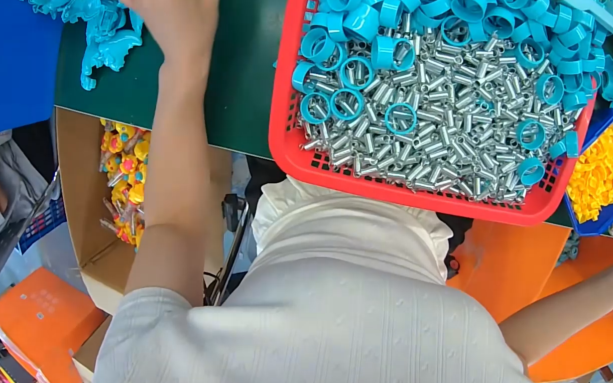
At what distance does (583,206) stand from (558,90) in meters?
0.175

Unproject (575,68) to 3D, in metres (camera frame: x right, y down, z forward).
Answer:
(0.220, -0.098, 0.167)

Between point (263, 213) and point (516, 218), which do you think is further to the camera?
point (263, 213)

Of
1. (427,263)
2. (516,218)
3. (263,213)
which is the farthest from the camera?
(263,213)

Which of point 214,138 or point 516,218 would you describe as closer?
point 516,218

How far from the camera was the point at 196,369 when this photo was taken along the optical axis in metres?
0.151

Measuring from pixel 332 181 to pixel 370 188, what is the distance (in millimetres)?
34

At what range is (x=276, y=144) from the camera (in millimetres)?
259

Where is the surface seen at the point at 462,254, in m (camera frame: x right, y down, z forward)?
(0.363, 0.157, 0.658)

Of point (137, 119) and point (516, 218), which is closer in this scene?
point (516, 218)

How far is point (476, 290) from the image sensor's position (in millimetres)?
565

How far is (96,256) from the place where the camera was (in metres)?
0.865

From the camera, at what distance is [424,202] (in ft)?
0.855

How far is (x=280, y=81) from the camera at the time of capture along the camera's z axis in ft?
0.764

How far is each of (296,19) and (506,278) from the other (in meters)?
0.532

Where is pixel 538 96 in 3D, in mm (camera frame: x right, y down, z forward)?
(197, -79, 201)

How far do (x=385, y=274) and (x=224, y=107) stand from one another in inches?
9.30

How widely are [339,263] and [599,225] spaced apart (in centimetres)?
33.2

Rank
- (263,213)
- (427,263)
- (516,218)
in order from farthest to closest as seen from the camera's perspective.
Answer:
(263,213), (427,263), (516,218)

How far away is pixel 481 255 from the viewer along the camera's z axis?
1.879ft

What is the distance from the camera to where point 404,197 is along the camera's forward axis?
263 mm

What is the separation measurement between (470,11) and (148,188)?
0.328 meters

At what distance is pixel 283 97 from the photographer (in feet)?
0.786
